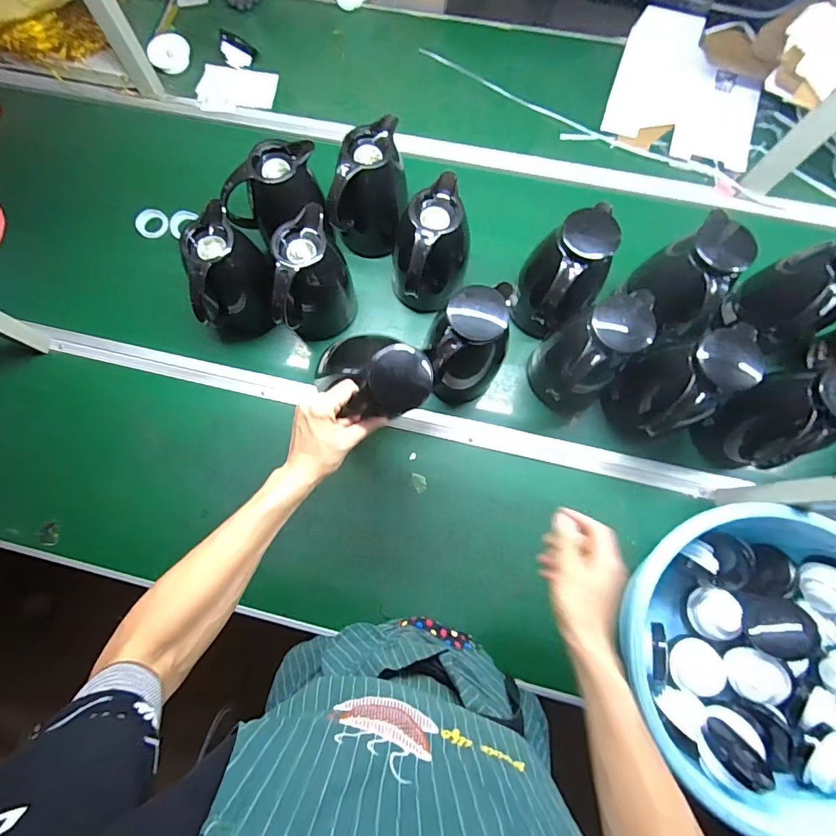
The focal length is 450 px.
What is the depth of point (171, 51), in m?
0.974
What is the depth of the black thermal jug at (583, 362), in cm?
68.0
